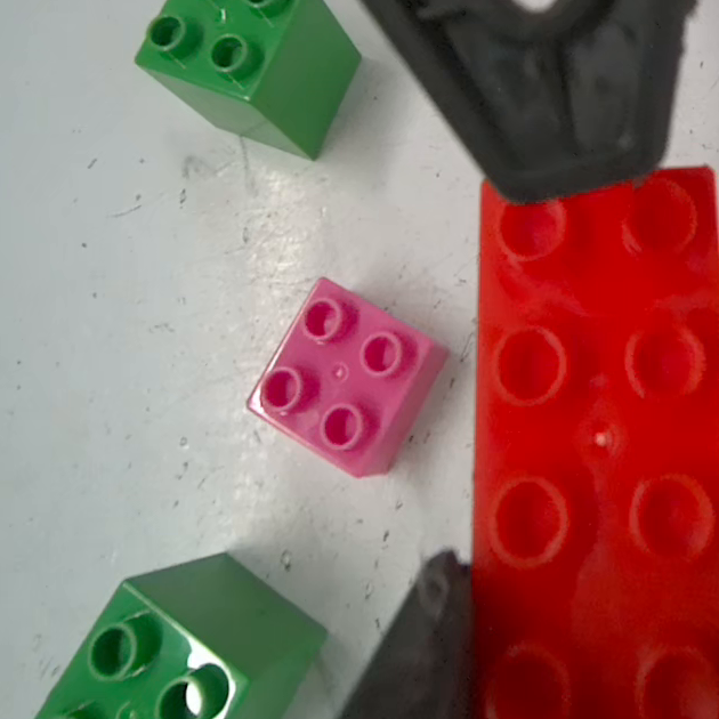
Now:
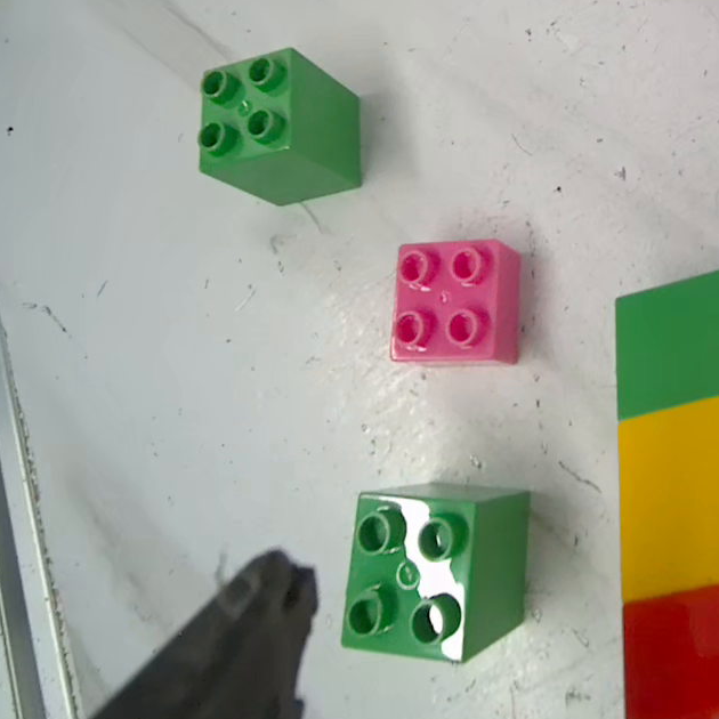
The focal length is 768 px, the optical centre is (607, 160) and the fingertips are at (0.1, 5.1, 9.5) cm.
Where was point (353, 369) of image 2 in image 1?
[203, 366]
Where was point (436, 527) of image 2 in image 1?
[191, 688]
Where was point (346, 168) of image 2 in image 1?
[305, 137]
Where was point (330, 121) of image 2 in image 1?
[311, 82]
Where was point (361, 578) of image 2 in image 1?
[72, 693]
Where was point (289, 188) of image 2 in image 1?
[232, 120]
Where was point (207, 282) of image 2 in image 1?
[92, 162]
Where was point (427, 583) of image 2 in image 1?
out of view
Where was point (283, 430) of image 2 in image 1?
[94, 387]
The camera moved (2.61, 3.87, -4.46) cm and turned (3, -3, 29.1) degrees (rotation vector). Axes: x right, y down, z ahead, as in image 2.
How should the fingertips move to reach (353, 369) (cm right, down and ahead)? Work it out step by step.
In image 1: (203, 366)
Lens distortion: small
Without the rotation = (203, 366) rotated by (-3, 3, -29.1) degrees = (403, 565)
Parallax in y = 565 - 369 = 196 px
Pixels from centre = 565 - 160 = 405 px
Depth = (focal length * move down - pixels from centre * move ahead) / parallax = (768 * 3.87 - 405 * (-4.46)) / 196 = (2972.16 - (-1806.3)) / 196 = 4778.46 / 196 = 24.4 cm
Right of the camera ≈ -8.1 cm
Down from the camera ≈ 6.2 cm
Offset = (right, down, depth) - fingertips = (-8.1, 6.2, 24.4) - (0.1, 5.1, 9.5) = (-8.2, 1.1, 14.9) cm
Between the fingers? no
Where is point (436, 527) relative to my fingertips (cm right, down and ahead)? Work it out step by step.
In image 1: (191, 688)
Lens distortion: small
Without the rotation = (191, 688) rotated by (-3, 3, -29.1) degrees = (547, 870)
Parallax in y = 870 - 527 = 343 px
Pixels from centre = 870 - 160 = 710 px
Depth = (focal length * move down - pixels from centre * move ahead) / parallax = (768 * 3.87 - 710 * (-4.46)) / 343 = (2972.16 - (-3166.6)) / 343 = 6138.76 / 343 = 17.9 cm
Right of the camera ≈ -4.0 cm
Down from the camera ≈ 8.0 cm
Offset = (right, down, depth) - fingertips = (-4.0, 8.0, 17.9) - (0.1, 5.1, 9.5) = (-4.1, 2.9, 8.4) cm
Between the fingers? no
